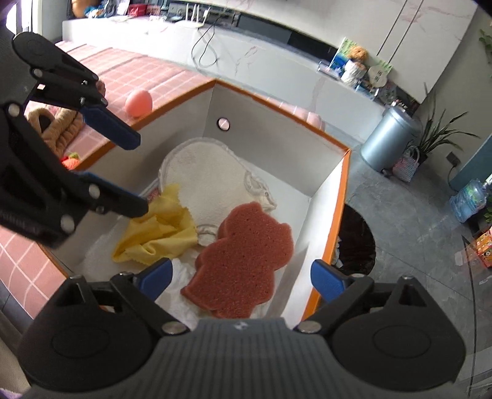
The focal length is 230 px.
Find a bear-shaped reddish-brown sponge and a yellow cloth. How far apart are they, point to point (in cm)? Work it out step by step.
Bear-shaped reddish-brown sponge: pixel (233, 279), depth ~ 19.1 cm
Yellow cloth: pixel (164, 232), depth ~ 21.6 cm
Gap across the image ~ 7.7 cm
Depth gap = 21.6 - 19.1 = 2.5 cm
Distance = sqrt(gap across the image**2 + depth gap**2) = sqrt(7.7**2 + 2.5**2) = 8.1 cm
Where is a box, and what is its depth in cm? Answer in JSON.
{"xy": [303, 165], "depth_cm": 31.5}
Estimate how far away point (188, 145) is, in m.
0.261
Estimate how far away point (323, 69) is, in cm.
123.5
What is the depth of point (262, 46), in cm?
120.0
